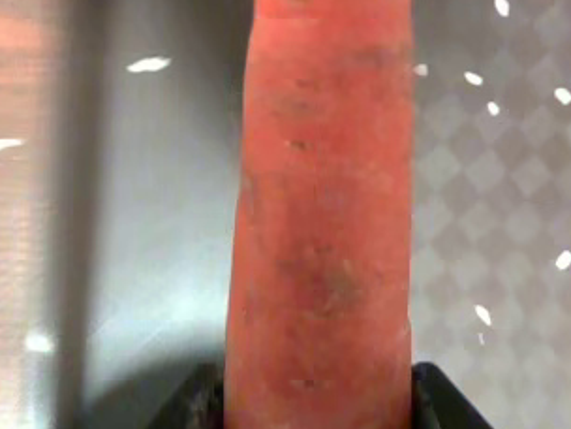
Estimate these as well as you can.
[request] How far is pixel (4, 177) from where the picture was taken? Round it. Reply in plain English.
[reply] The depth is 19cm.
[request] quick q: pixel (556, 179) under 40cm from the cam? Answer yes or no.
[reply] Yes
[request] I want to know how far pixel (558, 14) is from the camera. Round it. Reply in plain English.
[reply] I'd estimate 20cm.
[request] Determine the distance from pixel (119, 170) to pixel (64, 74). Round it. Reply in plain English.
[reply] The distance is about 3cm.
[request] What's the depth to pixel (496, 234)? Round it. Reply in plain English.
[reply] It's 22cm away.
[request] How far away from the viewer does pixel (64, 74) sit? Round it. Reply in plain English.
[reply] Depth: 18cm.
